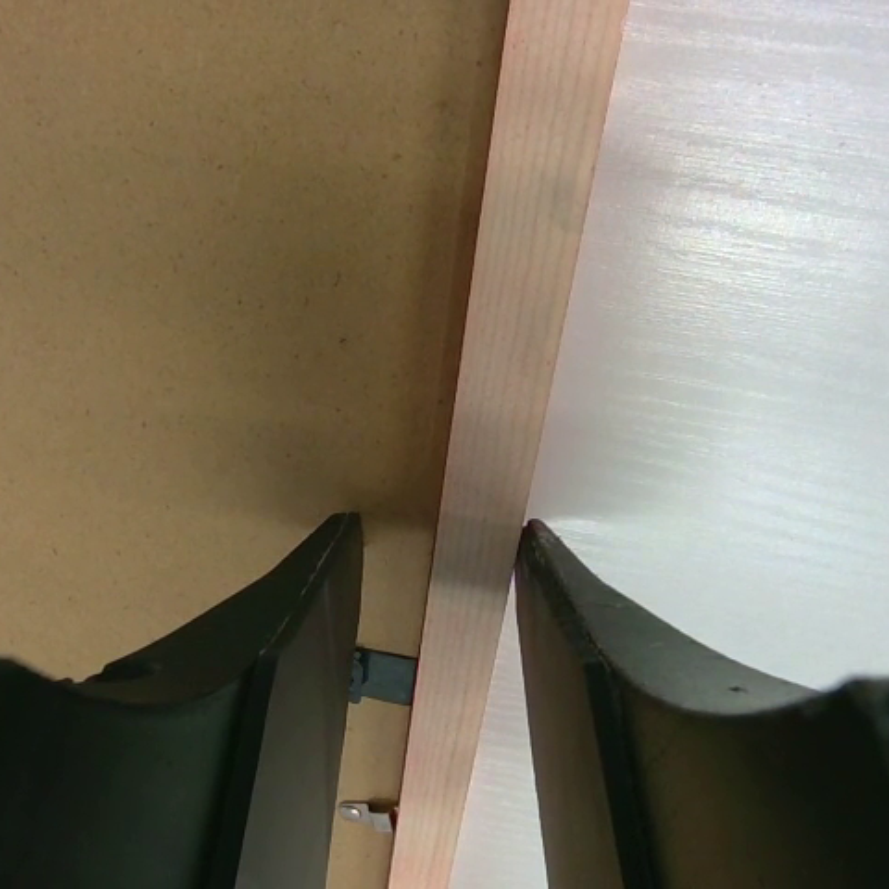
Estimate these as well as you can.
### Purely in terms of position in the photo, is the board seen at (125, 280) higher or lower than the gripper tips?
In the photo, the board seen at (125, 280) appears higher than the gripper tips.

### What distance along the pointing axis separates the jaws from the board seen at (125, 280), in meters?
Around 0.025 meters forward.

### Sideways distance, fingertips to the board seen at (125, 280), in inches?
2.2 inches to the left to line up with the board seen at (125, 280).

